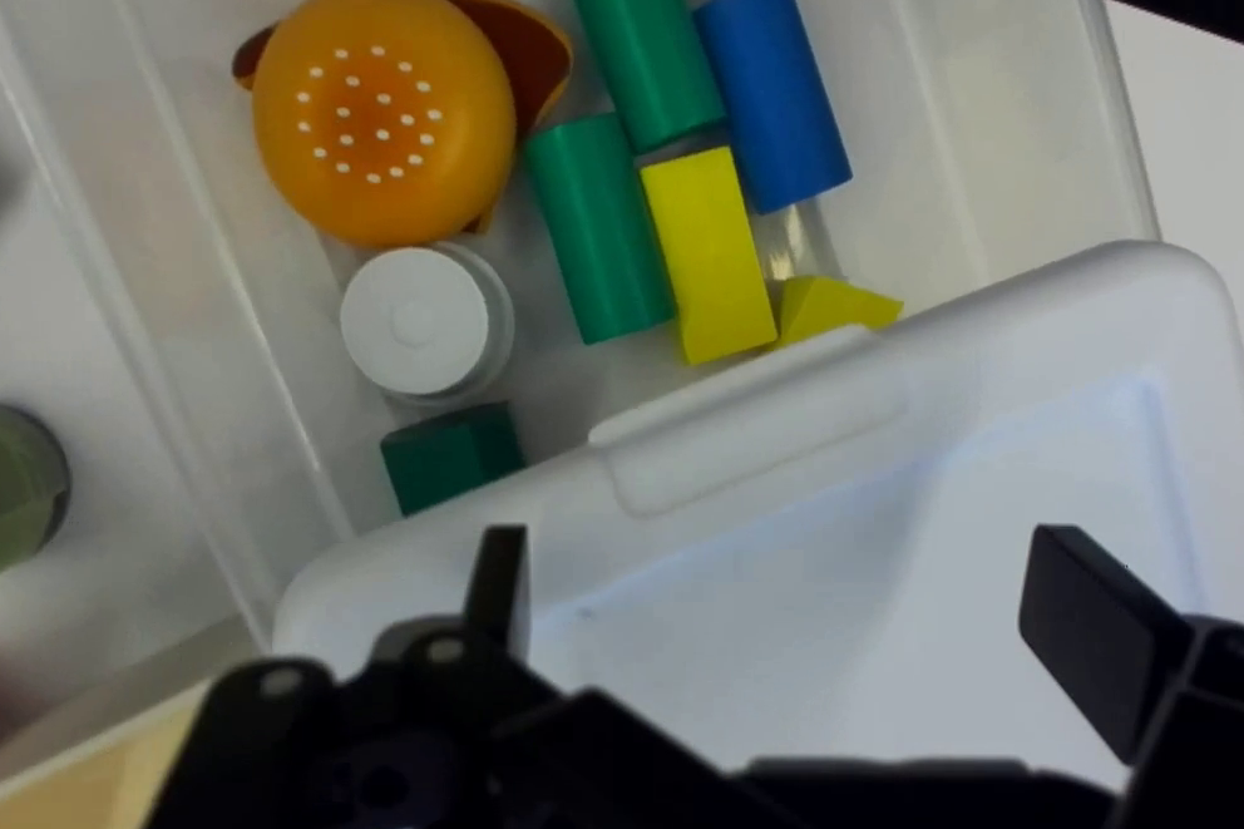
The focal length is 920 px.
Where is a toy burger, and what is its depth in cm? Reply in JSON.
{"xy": [385, 126], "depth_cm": 22.7}
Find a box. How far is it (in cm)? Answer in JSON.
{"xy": [995, 163], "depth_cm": 28.6}
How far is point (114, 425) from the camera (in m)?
0.27
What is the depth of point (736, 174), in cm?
26.2
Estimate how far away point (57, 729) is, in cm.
25.1
